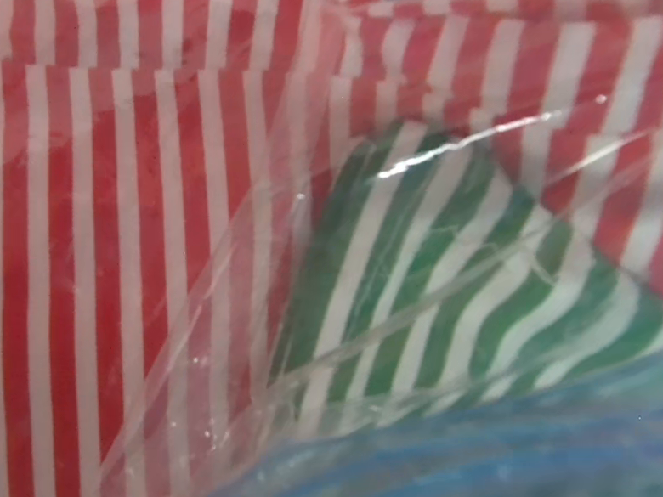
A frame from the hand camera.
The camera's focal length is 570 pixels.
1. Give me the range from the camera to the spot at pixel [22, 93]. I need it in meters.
0.117m
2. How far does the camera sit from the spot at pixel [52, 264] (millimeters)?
115mm
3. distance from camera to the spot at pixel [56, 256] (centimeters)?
11.5cm
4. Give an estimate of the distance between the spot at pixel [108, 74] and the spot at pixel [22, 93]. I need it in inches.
0.8in
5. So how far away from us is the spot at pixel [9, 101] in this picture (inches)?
4.6in
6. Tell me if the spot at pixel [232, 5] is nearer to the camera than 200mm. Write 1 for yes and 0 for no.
1
